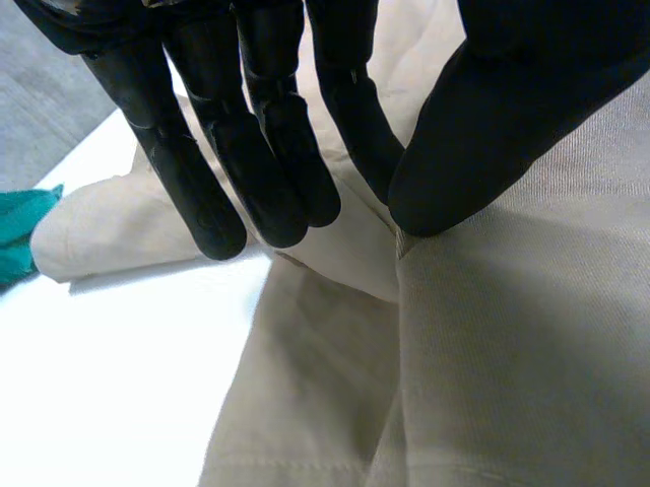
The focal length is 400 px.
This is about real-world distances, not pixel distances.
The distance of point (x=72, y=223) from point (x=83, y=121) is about 20.0 in.
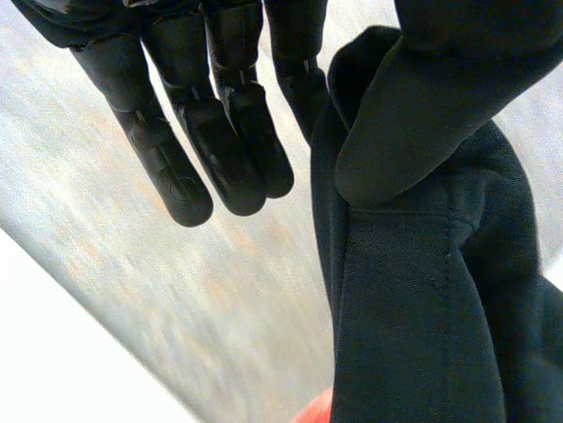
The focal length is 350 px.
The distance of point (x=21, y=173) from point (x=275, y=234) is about 18.8 in.
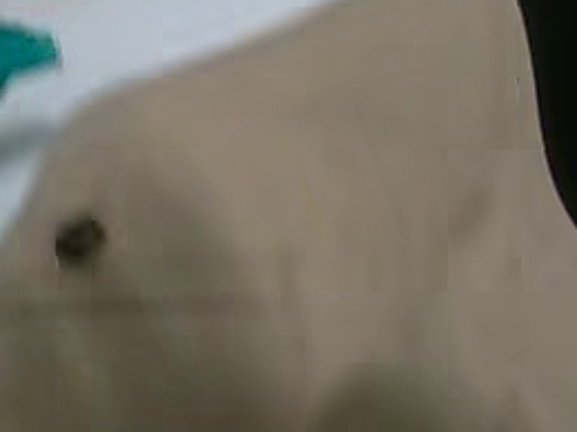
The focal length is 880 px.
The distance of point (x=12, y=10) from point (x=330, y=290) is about 17.6 in.
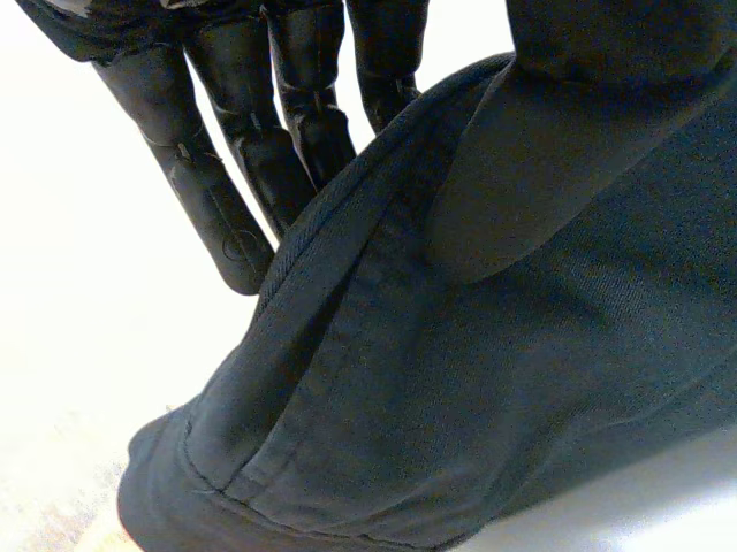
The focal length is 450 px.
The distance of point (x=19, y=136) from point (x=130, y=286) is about 8.0 in.
